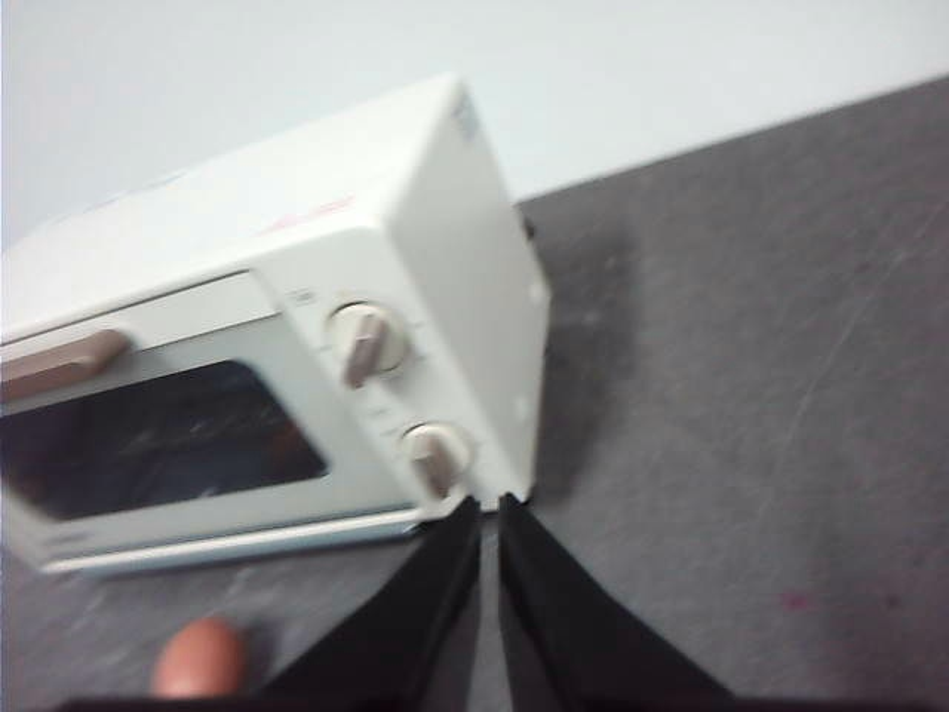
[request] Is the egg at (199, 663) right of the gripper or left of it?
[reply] Left
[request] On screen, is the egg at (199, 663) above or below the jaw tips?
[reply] Below
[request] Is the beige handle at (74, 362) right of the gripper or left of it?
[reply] Left
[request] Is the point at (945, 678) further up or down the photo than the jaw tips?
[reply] Down
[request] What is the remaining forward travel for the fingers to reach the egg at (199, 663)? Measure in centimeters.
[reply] 16.0 centimeters
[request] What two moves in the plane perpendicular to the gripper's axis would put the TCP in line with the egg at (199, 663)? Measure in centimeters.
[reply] 14.8 centimeters left, 20.1 centimeters down
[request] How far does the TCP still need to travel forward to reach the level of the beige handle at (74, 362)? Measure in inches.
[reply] 6.6 inches
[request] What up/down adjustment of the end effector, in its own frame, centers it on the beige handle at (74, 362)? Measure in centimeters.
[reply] 3.7 centimeters down
